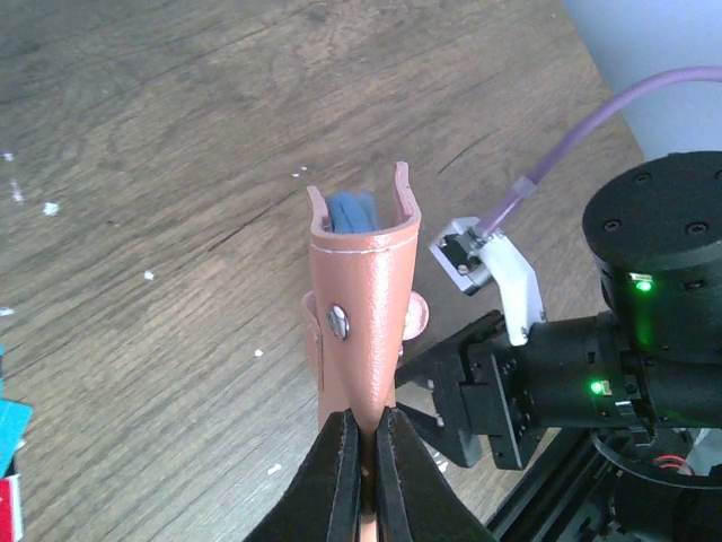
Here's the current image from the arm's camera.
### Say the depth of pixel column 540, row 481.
38.0 centimeters

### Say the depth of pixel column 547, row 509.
37.8 centimeters

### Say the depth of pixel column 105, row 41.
27.8 centimeters

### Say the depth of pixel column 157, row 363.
27.5 centimeters

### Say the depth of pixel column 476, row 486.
35.6 centimeters

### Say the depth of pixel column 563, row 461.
39.1 centimeters

